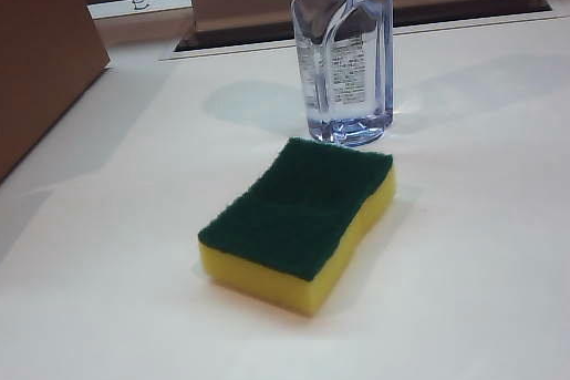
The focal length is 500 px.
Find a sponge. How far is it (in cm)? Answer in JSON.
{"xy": [299, 221], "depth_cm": 25.9}
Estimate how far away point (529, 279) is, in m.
0.245
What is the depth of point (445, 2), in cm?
52.5
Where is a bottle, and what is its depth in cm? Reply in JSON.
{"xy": [341, 59], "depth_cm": 31.1}
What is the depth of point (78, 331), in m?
0.266
